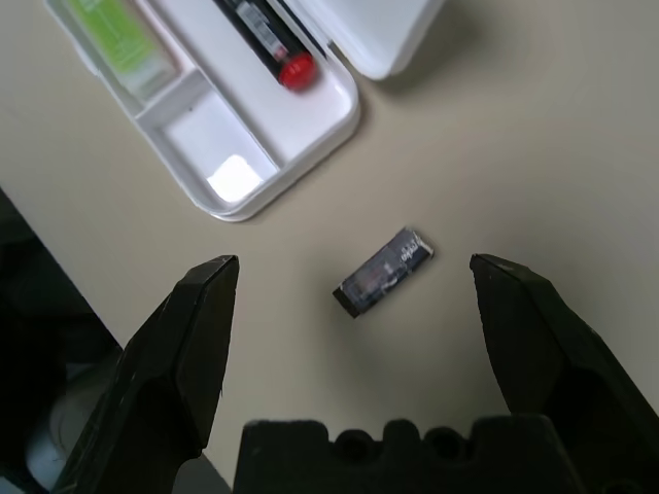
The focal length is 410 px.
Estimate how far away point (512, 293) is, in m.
0.100
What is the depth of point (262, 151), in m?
0.184
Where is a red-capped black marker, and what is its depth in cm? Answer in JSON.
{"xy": [266, 33], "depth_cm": 17.3}
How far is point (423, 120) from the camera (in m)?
0.183
